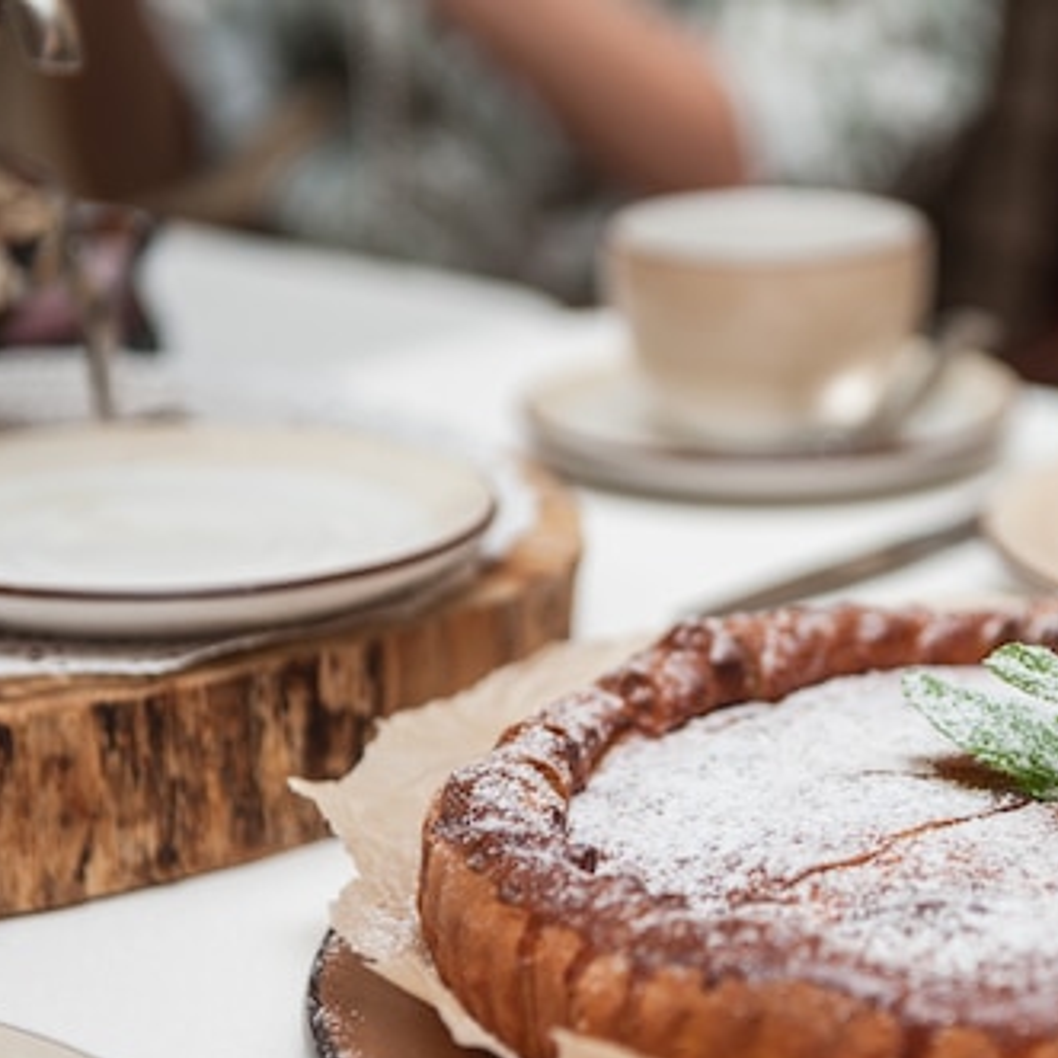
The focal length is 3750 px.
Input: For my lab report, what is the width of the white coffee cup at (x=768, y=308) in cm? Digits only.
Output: 9.4
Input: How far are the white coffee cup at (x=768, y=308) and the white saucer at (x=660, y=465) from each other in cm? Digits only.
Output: 5.8
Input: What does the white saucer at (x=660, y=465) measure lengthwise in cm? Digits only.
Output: 14.1
